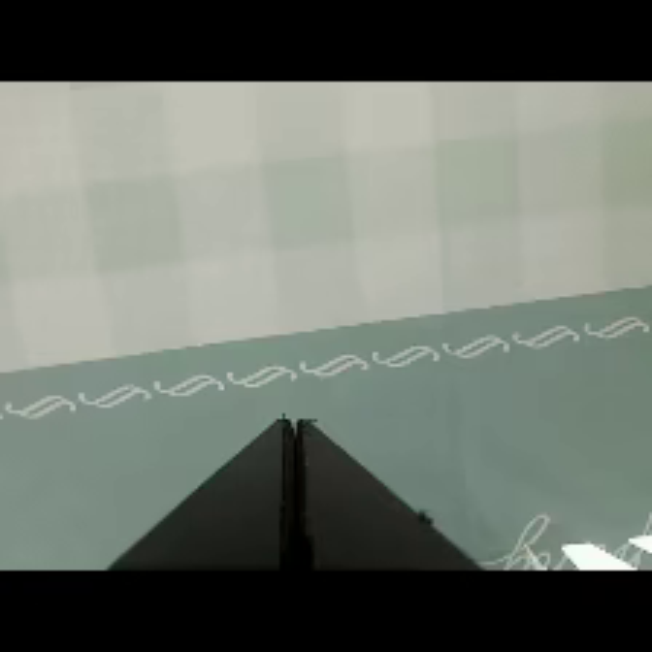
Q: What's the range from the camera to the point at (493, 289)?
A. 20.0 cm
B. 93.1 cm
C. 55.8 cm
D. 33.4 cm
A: D
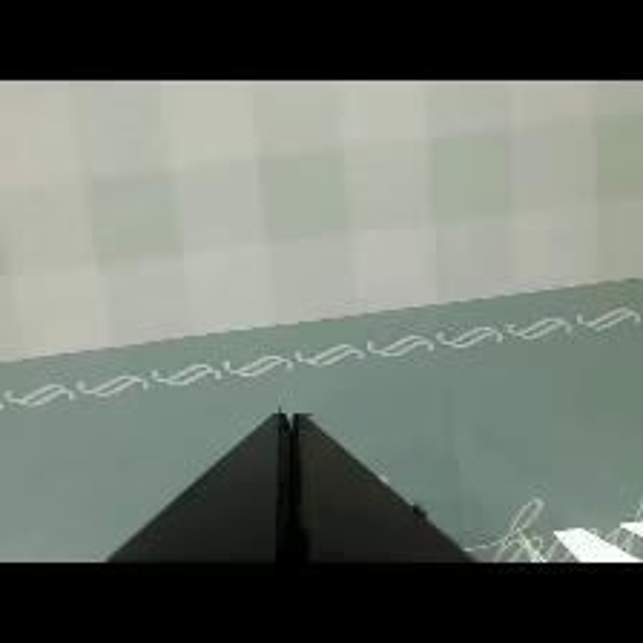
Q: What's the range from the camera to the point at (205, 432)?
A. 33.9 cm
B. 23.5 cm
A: A
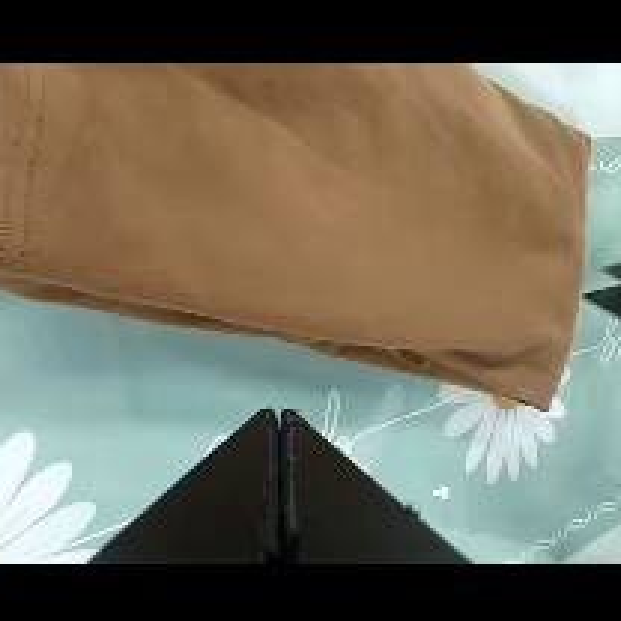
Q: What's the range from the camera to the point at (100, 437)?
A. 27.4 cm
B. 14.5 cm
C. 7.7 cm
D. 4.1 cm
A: A
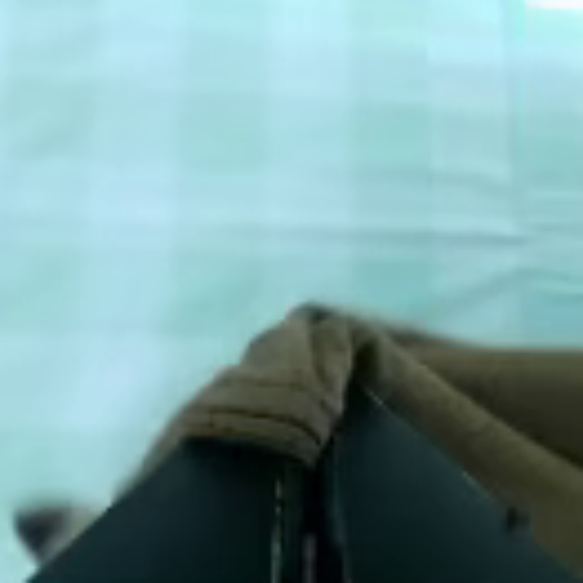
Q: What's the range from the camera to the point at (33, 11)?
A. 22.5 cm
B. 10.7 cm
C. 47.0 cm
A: C
